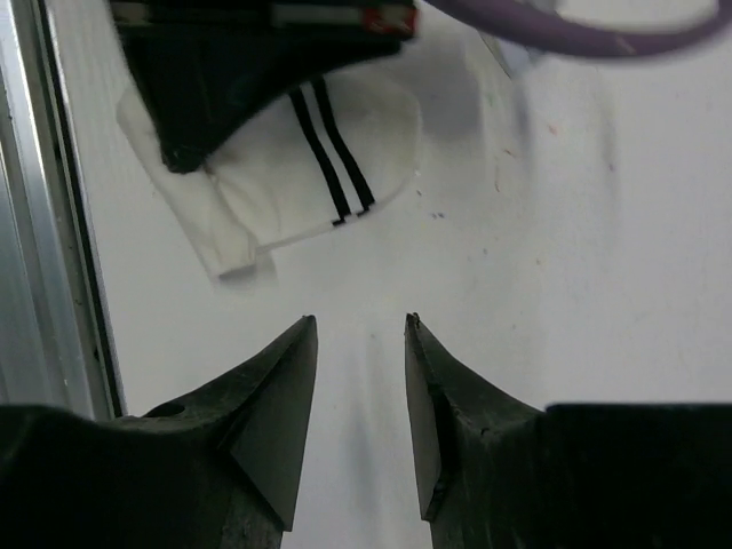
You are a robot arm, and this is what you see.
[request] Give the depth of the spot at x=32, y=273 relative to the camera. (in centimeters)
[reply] 22.8 cm
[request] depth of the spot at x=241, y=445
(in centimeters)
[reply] 7.2 cm
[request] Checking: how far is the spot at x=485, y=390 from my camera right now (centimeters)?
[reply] 8.7 cm
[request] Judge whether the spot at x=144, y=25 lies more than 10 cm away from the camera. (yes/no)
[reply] yes
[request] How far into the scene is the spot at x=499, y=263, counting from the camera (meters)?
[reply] 0.250 m
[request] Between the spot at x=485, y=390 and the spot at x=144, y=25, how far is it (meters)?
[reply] 0.150 m
